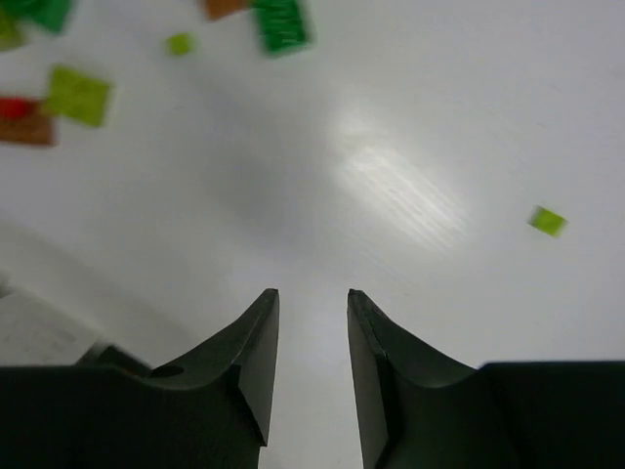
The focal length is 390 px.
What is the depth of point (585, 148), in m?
0.283
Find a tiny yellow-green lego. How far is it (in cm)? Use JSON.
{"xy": [79, 97], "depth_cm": 24.9}
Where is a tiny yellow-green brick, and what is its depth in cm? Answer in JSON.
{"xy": [181, 43], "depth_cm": 25.2}
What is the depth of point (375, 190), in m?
0.288
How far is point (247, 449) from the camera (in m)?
0.084
